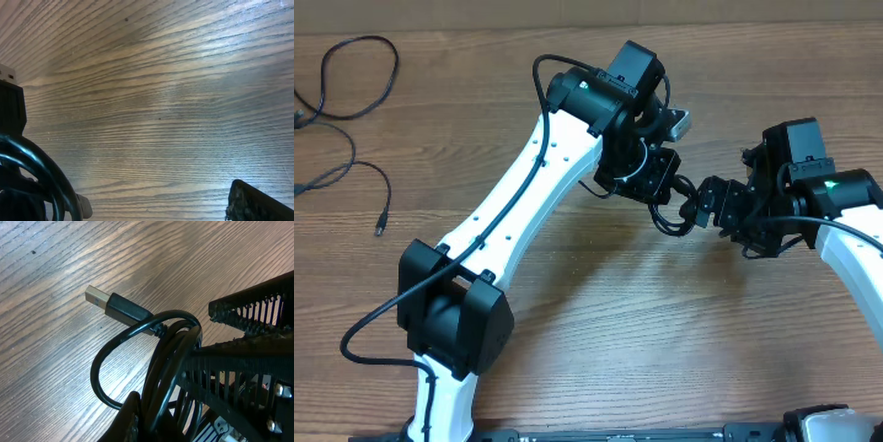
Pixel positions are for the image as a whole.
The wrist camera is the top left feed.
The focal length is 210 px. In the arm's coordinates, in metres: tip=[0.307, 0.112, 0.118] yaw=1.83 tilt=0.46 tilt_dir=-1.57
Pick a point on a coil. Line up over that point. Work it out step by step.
Coil: pixel (33, 166)
Spot straight below the gripper: (194, 112)
Gap right in the image ≈ -0.038 m
Gap up in the image ≈ 0.014 m (measured in the arm's xy plane; from this camera angle, the point appears below the landing spot)
Image right, in the arm's axes = (cos(yaw), sin(yaw)) = (cos(1.83), sin(1.83)) = (-0.256, 0.967)
Image up, in the arm's axes = (-sin(yaw), cos(yaw)) = (-0.967, -0.256)
Move = gap right · image right + gap up · image up = -0.038 · (-0.256, 0.967) + 0.014 · (-0.967, -0.256) = (-0.004, -0.040) m
Goal = tip + move = (0.307, 0.112) + (-0.004, -0.040) = (0.303, 0.072) m
Length of the move = √((-0.004)² + (-0.040)²) = 0.040 m
Lined up to begin with (within 0.02 m)? 0.040 ≥ 0.02, so no
